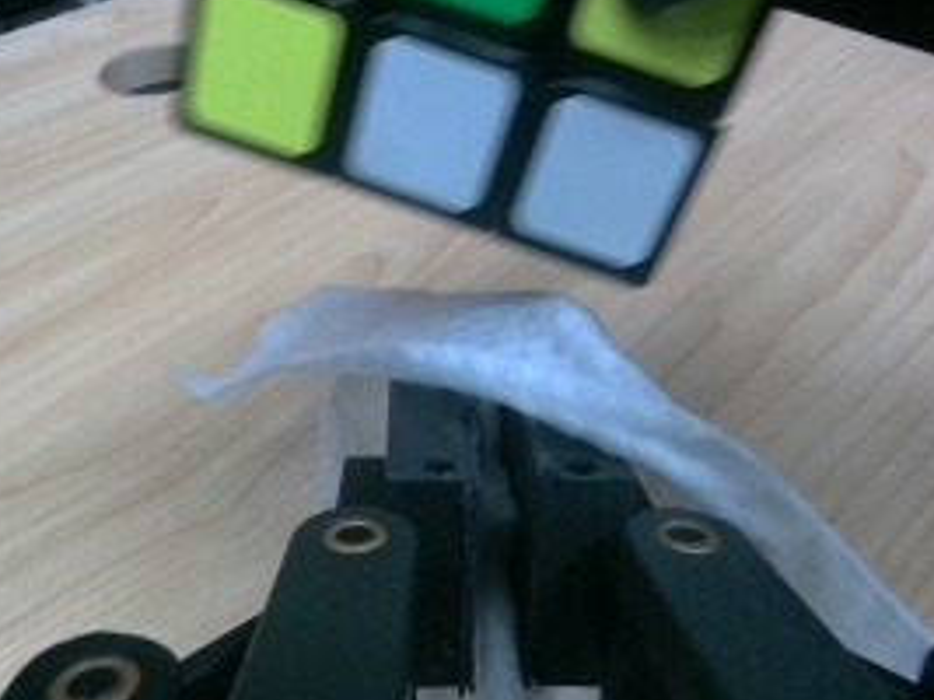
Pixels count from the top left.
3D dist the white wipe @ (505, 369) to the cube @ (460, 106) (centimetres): 3
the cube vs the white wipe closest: cube
